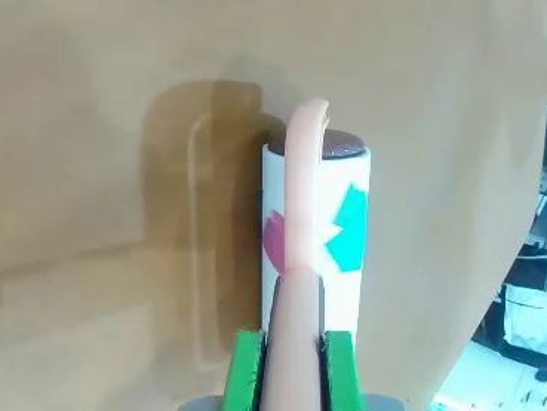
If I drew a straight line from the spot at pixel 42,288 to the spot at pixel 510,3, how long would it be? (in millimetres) 494 mm
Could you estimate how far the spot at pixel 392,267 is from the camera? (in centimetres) 37 cm
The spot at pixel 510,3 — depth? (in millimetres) 472 mm
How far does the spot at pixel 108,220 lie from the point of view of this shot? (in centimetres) 17 cm
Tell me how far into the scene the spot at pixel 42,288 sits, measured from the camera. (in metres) 0.16 m
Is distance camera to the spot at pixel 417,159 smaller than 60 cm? yes
